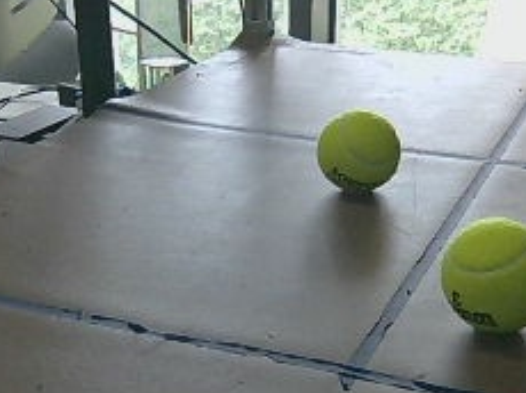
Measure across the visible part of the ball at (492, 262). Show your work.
True size ≈ 6.4 cm
Endpoints: (474, 225), (524, 325)
Size in the image = √((524 - 474)² + (325 - 225)²) = 112 px
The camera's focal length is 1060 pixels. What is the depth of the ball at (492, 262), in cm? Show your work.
Distance = focal length · true size / size in the image = 1060 · 6.4 / 112 = 60.6 cm
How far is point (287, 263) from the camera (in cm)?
73.3
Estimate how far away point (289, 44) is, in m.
1.405
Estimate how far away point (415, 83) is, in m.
1.209
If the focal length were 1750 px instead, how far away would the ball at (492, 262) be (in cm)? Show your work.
Distance = focal length · true size / size in the image = 1750 · 6.4 / 112 = 100.0 cm
